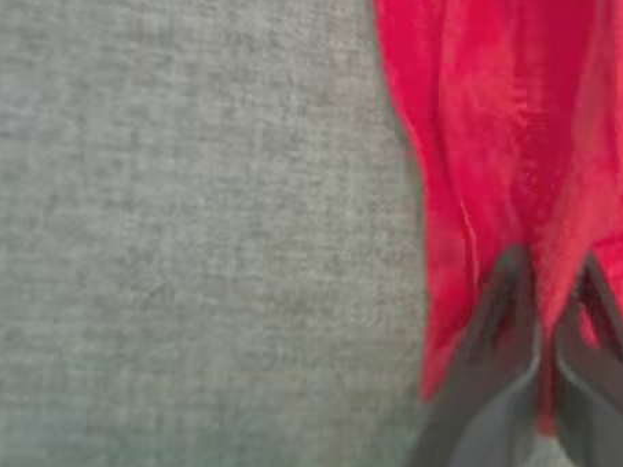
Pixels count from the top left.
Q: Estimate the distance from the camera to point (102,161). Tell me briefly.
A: Maybe 102 mm.
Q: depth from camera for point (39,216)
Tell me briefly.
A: Estimated at 100 mm.
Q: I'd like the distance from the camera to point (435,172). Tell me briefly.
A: Around 103 mm.
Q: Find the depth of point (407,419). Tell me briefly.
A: Around 97 mm.
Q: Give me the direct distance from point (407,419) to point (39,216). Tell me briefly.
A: Best guess: 55 mm.
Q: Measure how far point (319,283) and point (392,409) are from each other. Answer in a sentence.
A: It's about 21 mm.
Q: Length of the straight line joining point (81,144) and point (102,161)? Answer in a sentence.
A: I'd say 3 mm.
